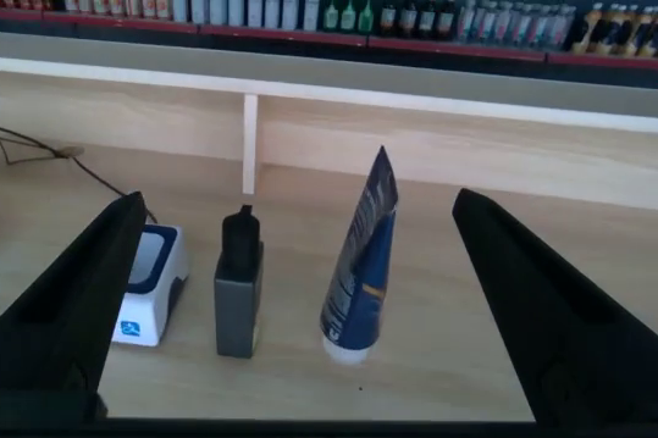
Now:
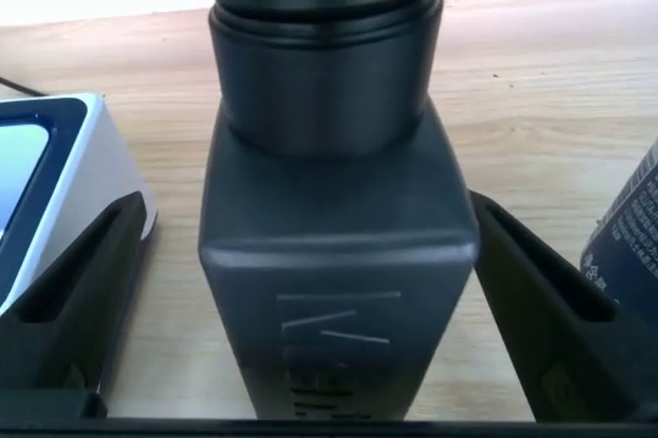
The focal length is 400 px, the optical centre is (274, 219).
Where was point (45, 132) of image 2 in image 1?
[162, 239]
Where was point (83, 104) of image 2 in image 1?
[176, 231]
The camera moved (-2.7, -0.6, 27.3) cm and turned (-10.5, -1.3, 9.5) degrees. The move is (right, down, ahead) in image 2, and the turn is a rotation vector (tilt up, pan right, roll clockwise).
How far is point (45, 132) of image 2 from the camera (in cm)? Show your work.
Match in image 1: (162, 239)
Lens distortion: small
With the camera's turn undone = (162, 239) rotated by (10.5, 1.3, -9.5) degrees = (170, 183)
Shift in x = 170 − 45 = 125 px
Pixels from centre = 170 − 274 = -104 px
Depth = (focal length × move right − pixels from centre × move ahead) / shift = (400 × (-2.7) − (-104) × 27.3) / 125 = (-1080 − (-2839.2)) / 125 = 1759.2 / 125 = 14.1 cm
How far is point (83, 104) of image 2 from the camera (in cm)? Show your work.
Match in image 1: (176, 231)
Lens distortion: small
With the camera's turn undone = (176, 231) rotated by (10.5, 1.3, -9.5) degrees = (182, 173)
Shift in x = 182 − 83 = 99 px
Pixels from centre = 182 − 274 = -92 px
Depth = (focal length × move right − pixels from centre × move ahead) / shift = (400 × (-2.7) − (-92) × 27.3) / 99 = (-1080 − (-2511.6)) / 99 = 1431.6 / 99 = 14.5 cm
